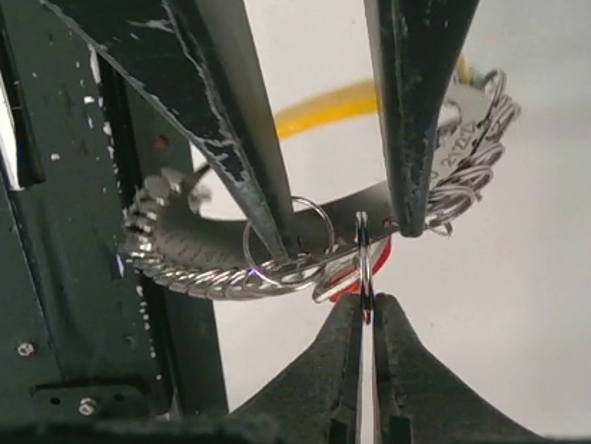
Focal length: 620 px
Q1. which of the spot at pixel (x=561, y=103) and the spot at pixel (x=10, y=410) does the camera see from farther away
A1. spot at pixel (x=10, y=410)

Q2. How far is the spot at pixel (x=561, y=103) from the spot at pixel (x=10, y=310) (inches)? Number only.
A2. 13.5

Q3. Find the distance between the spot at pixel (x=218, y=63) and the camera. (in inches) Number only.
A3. 3.7

